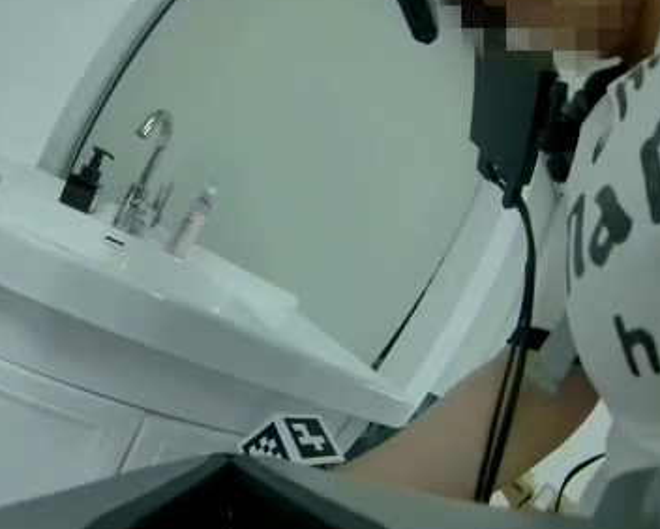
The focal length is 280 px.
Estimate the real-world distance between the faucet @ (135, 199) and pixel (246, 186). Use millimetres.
about 450 mm
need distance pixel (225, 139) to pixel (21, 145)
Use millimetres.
about 585 mm
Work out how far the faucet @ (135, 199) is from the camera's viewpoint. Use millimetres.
about 502 mm
